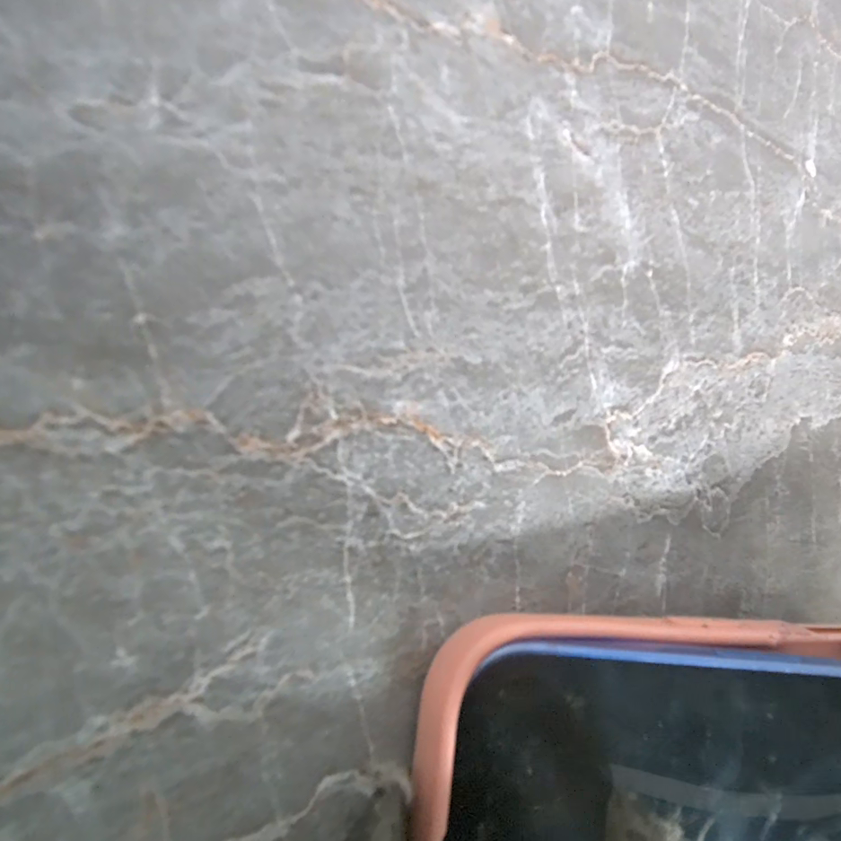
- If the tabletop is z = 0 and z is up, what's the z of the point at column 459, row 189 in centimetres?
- It's 0.0 centimeters up.
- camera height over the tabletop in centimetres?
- The camera is at 8.9 centimeters.
